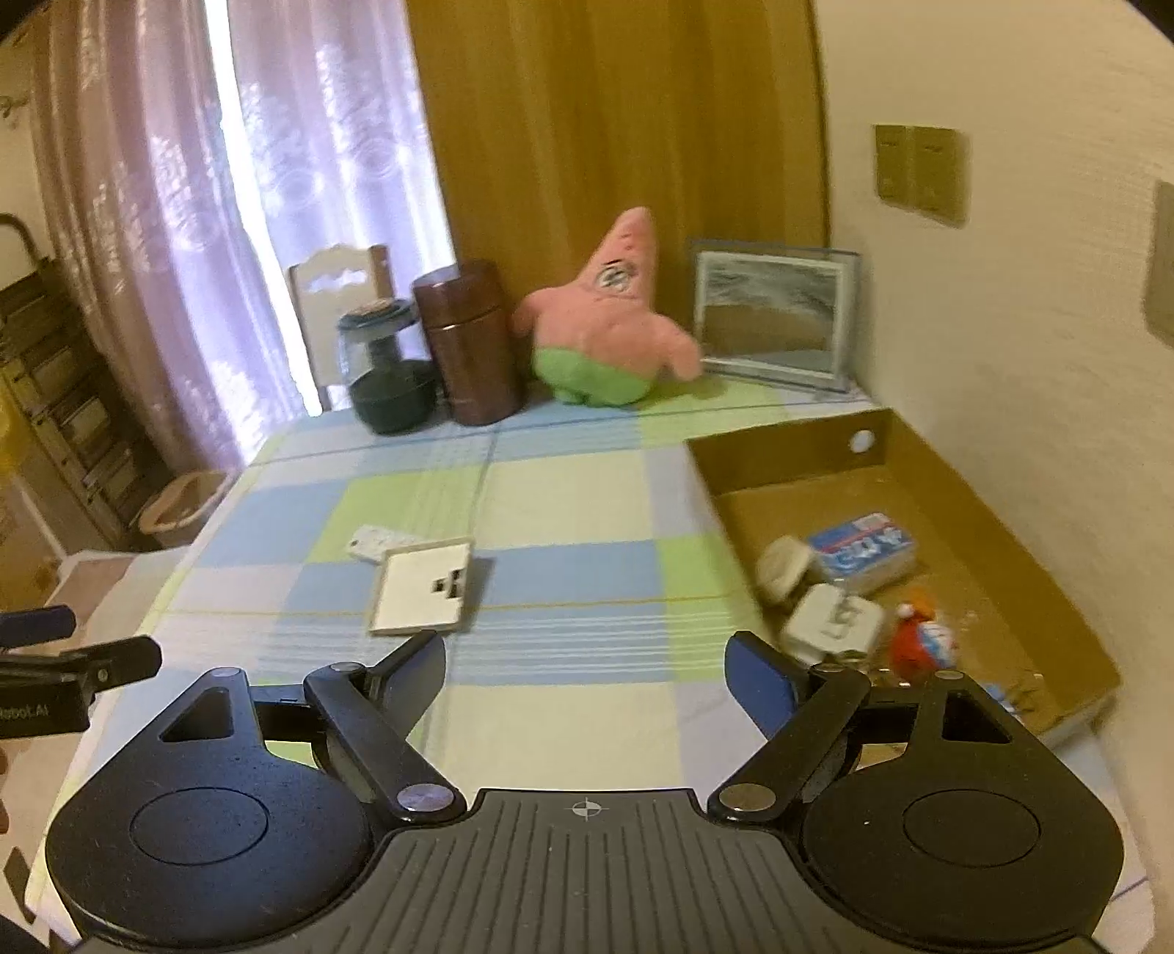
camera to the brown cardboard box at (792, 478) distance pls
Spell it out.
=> forty-nine centimetres
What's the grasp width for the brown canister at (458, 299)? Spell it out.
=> ten centimetres
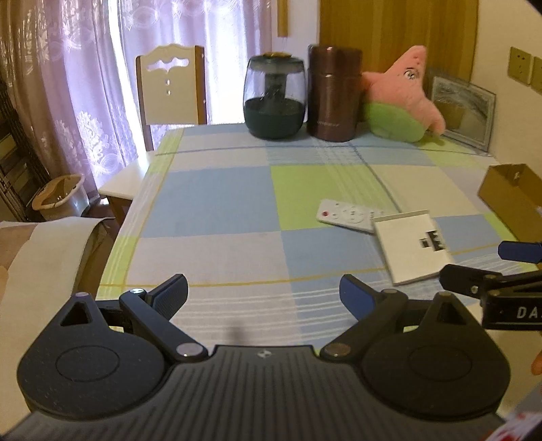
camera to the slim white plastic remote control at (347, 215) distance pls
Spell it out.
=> thirty centimetres
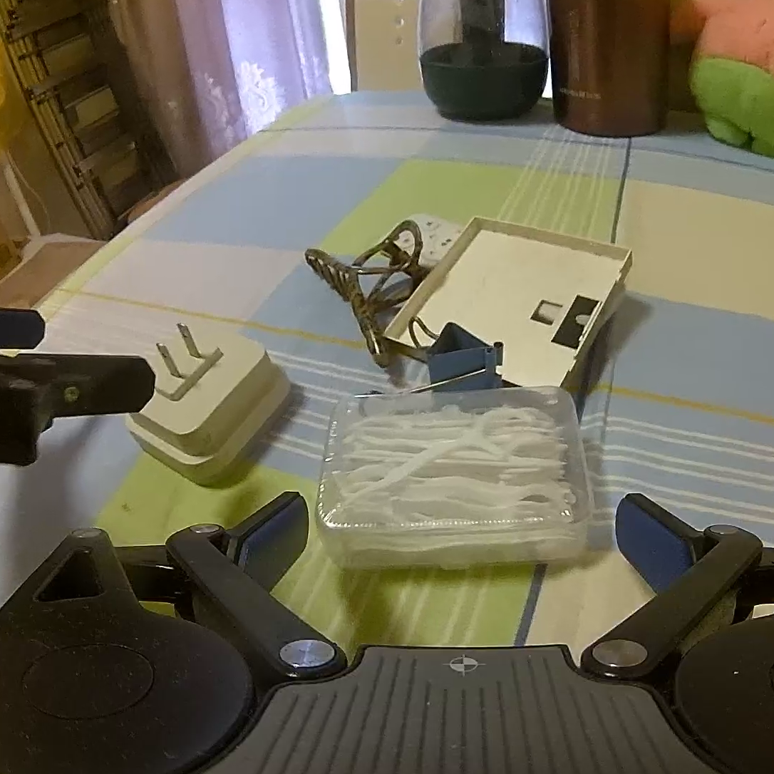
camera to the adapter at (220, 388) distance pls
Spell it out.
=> nineteen centimetres
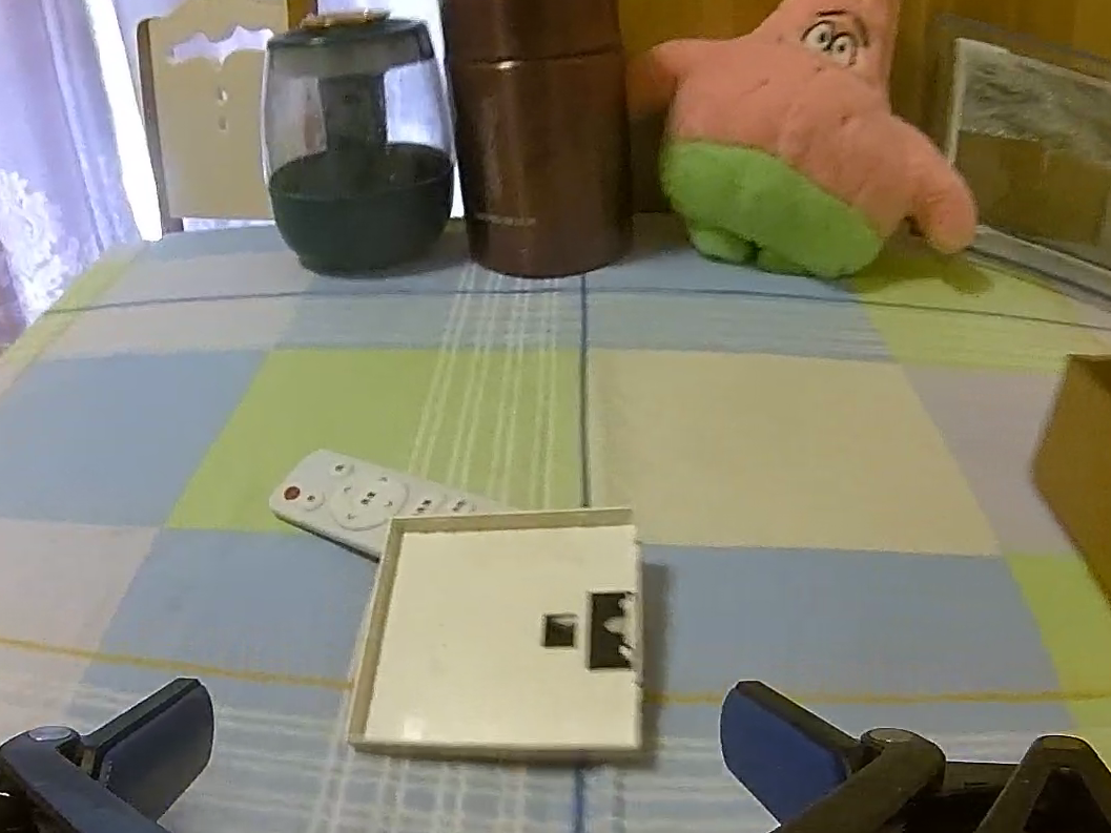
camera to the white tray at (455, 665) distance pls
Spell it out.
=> twenty-four centimetres
